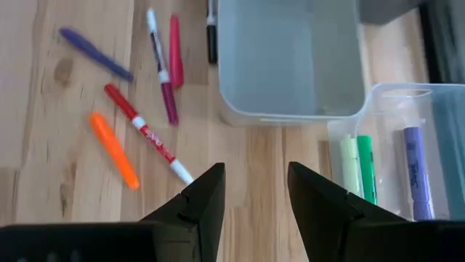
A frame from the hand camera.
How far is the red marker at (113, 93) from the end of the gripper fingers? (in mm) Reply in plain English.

The separation between the fingertips and the red marker at (113, 93) measures 201 mm.

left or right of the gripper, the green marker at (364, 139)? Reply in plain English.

The side of the gripper that the green marker at (364, 139) is on is the right.

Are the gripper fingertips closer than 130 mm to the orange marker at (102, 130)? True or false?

False.

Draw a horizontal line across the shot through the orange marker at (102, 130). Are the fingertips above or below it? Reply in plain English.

In the shot, the fingertips are below the orange marker at (102, 130).

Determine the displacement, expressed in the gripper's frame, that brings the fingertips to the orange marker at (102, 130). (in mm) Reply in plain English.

In the gripper frame, the offset from the fingertips to the orange marker at (102, 130) is 146 mm to the left, 25 mm down and 123 mm forward.

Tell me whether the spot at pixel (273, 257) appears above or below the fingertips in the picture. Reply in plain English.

In the picture, the spot at pixel (273, 257) is below the fingertips.

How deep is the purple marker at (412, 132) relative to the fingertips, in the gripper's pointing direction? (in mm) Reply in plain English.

Along the tool axis, the purple marker at (412, 132) sits beyond the tool tip by 183 mm.

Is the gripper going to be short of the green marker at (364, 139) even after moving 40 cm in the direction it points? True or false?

False.

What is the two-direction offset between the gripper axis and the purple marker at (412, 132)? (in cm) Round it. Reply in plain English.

The alignment correction needed for the purple marker at (412, 132) in the end effector's frame is 21 cm to the right and 5 cm down.

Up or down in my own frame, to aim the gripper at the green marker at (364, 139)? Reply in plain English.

For pointing at the green marker at (364, 139), the required vertical shift in the gripper frame is down.

